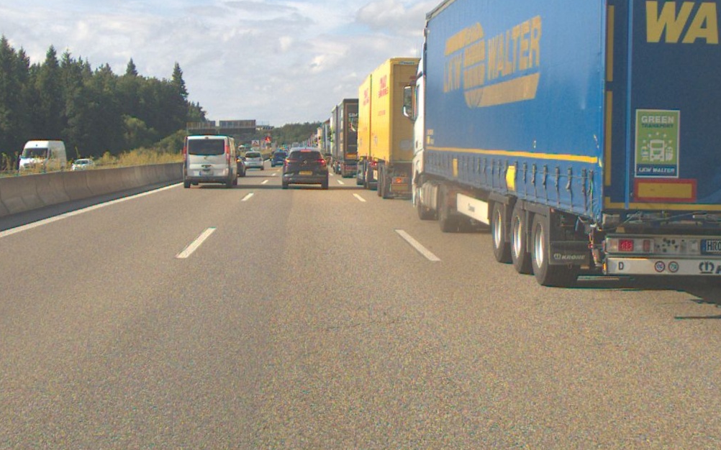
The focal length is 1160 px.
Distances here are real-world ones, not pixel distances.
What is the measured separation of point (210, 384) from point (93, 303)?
428 cm

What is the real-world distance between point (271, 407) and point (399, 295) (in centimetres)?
539

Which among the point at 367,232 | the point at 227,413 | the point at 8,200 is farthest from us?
the point at 8,200

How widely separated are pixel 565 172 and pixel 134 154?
39.9 metres

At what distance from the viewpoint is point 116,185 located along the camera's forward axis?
136 ft

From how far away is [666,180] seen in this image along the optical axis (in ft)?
34.4

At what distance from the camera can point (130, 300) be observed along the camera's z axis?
11801 millimetres

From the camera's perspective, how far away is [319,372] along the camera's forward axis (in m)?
7.97

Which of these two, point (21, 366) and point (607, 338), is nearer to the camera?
point (21, 366)

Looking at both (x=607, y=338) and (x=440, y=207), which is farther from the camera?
(x=440, y=207)

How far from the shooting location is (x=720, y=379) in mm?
8071

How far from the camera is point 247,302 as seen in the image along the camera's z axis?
11.7 meters

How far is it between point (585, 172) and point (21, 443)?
6482 millimetres

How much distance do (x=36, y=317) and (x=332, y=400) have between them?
176 inches

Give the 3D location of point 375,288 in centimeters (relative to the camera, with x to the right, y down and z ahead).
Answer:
(16, 67, 1299)

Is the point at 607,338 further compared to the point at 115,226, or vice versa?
the point at 115,226

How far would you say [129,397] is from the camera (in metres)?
7.36

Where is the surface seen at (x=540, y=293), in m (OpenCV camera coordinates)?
(1.91, 0.69, 12.52)

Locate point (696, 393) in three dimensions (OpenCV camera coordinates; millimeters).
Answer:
(2124, 1012, 7520)

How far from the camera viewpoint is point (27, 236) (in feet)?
67.7

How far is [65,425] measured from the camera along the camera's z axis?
650 cm

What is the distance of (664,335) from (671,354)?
1.23m

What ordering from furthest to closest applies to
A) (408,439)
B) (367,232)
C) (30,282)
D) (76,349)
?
(367,232) → (30,282) → (76,349) → (408,439)
